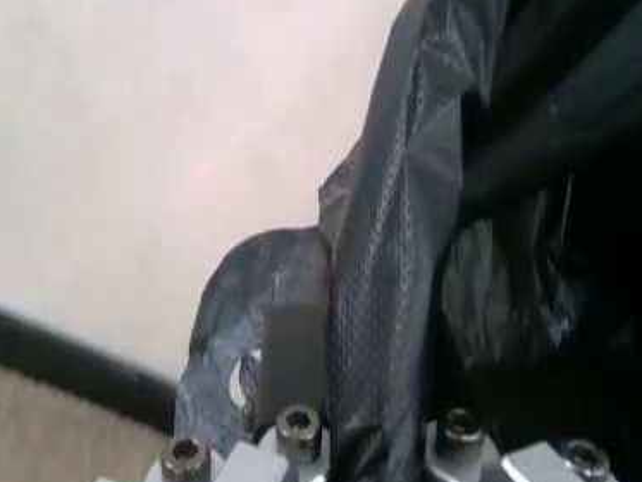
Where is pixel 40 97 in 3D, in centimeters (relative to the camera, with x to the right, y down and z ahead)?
(-25.2, -9.7, 49.6)

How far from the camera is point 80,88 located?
0.491m

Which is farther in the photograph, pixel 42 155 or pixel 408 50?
pixel 42 155

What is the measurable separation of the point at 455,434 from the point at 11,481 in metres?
0.533

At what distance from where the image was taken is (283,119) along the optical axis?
0.483 m

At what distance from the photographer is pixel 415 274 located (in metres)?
0.097

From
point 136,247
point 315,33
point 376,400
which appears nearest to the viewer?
point 376,400

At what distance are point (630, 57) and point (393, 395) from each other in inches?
2.97

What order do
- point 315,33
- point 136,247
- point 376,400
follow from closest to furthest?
point 376,400, point 315,33, point 136,247

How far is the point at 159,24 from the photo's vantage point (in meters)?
0.467

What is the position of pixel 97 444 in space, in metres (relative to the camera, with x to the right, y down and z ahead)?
(-0.232, 0.158, 0.560)

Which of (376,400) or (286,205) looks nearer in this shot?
(376,400)

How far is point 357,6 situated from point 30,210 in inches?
13.50

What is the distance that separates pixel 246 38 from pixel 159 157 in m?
0.116

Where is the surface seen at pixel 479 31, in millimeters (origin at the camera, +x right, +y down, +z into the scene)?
(29, -29, 106)

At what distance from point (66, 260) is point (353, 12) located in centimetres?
33.2

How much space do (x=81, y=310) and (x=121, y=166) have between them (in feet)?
0.446

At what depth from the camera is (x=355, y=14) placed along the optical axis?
1.481ft

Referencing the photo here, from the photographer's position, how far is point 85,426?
571 mm

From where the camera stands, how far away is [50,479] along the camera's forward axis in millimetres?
515

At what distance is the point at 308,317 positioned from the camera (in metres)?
0.112

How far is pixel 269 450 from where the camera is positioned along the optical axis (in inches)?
3.63

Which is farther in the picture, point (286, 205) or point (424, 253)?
point (286, 205)
